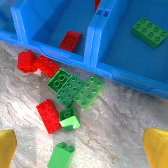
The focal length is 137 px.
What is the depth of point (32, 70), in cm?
32.6
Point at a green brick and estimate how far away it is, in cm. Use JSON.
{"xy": [149, 33], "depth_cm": 27.3}
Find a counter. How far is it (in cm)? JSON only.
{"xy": [8, 88], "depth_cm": 33.0}
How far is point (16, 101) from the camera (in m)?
0.315
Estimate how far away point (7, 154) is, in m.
0.083
